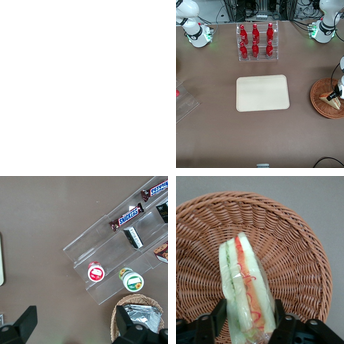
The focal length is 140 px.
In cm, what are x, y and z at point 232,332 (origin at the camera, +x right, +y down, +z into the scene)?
(-3.0, 7.8, 14.4)

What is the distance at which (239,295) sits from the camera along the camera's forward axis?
0.503ft

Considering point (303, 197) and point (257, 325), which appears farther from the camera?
point (303, 197)

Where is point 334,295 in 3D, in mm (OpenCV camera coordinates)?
(149, 72, 266)

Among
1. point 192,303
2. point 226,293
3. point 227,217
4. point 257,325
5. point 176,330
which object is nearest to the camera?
point 176,330

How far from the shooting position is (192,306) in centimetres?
24.2

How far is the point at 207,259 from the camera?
23.5 cm

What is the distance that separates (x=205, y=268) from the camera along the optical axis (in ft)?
0.779

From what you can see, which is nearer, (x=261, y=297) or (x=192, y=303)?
(x=261, y=297)

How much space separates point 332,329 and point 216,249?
27.8 centimetres

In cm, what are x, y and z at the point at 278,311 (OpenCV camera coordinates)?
(1.7, 4.8, 12.7)

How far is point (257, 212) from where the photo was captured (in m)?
0.203

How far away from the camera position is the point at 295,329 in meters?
0.100

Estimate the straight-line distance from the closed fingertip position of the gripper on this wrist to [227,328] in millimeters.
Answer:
123

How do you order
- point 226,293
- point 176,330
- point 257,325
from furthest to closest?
1. point 226,293
2. point 257,325
3. point 176,330

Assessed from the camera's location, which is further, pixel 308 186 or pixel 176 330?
pixel 308 186

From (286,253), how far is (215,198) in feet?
0.459

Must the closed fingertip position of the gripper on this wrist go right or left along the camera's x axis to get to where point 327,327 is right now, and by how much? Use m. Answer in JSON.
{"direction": "right", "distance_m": 0.061}

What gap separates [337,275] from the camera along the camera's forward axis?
26.2 cm

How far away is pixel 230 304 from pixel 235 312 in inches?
0.42

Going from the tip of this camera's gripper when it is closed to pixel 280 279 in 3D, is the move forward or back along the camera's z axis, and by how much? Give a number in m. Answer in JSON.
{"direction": "forward", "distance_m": 0.078}

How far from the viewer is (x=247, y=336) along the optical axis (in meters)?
0.139

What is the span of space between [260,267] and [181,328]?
11.7 cm

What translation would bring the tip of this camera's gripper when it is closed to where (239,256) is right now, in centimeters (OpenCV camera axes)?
(-1.6, -5.9, 1.2)

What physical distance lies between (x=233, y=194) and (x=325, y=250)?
190mm

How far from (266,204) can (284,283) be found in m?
0.135

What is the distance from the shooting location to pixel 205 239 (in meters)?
0.232
